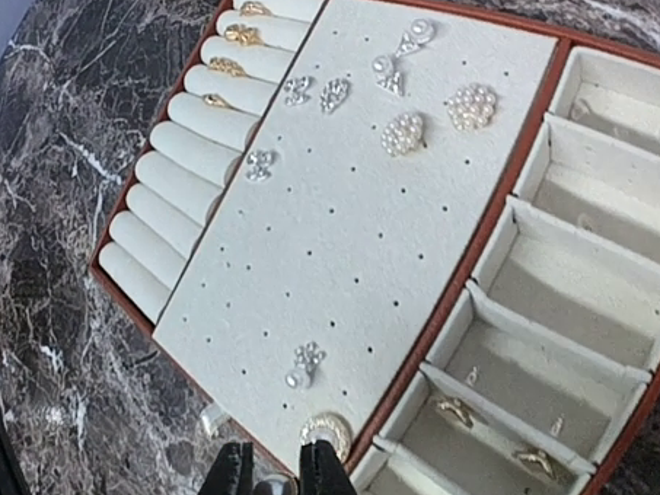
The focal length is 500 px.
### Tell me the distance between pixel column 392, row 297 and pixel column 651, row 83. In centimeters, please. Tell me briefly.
Around 9.5 centimetres, point to point.

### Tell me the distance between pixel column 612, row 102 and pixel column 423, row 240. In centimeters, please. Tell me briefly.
Around 7.3 centimetres, point to point.

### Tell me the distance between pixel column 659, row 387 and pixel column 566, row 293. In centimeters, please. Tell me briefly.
Around 4.0 centimetres, point to point.

